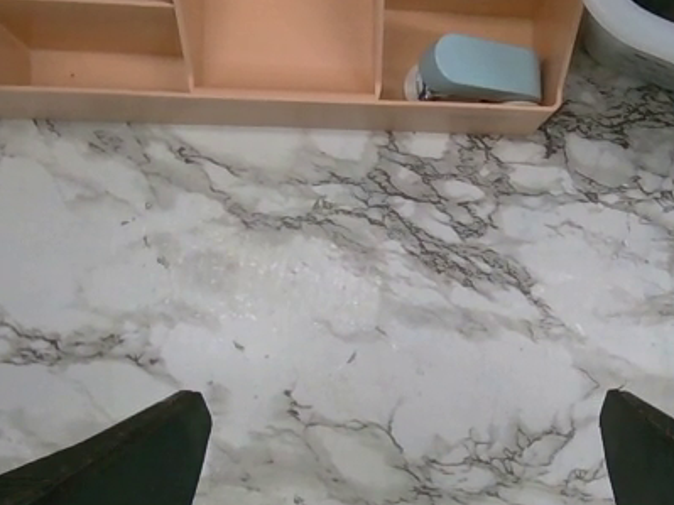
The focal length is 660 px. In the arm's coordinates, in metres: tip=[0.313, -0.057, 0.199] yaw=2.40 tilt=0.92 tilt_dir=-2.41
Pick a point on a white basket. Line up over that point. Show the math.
White basket: at (659, 51)
Spot straight below the gripper: (373, 374)
Offset right in the picture ≈ 0.100 m
Offset up in the picture ≈ 0.122 m
Picture right, in the arm's axes = (cos(yaw), sin(yaw)) = (cos(2.40), sin(2.40)) = (-0.737, 0.675)
Picture up, in the arm's axes = (-sin(yaw), cos(yaw)) = (-0.675, -0.737)
Move = offset right × picture right + offset up × picture up = 0.100 × (-0.737, 0.675) + 0.122 × (-0.675, -0.737) = (-0.156, -0.022) m
Goal = tip + move = (0.313, -0.057) + (-0.156, -0.022) = (0.157, -0.079) m
Length of the move = √((-0.156)² + (-0.022)²) = 0.158 m
Lined up to begin with (within 0.02 m)? 0.158 ≥ 0.02, so no
